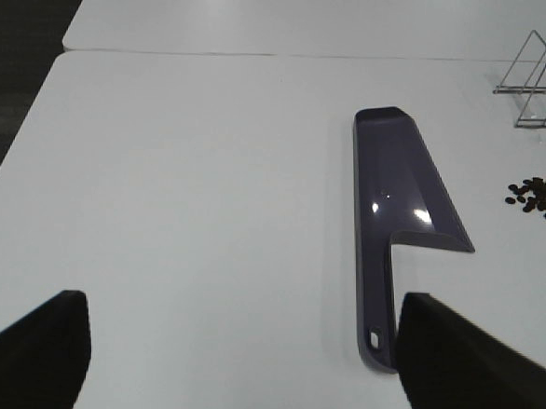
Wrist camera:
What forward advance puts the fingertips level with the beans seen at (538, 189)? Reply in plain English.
Still 32.6 centimeters.
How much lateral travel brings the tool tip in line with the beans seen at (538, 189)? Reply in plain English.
Should be 29.2 centimeters to the right.
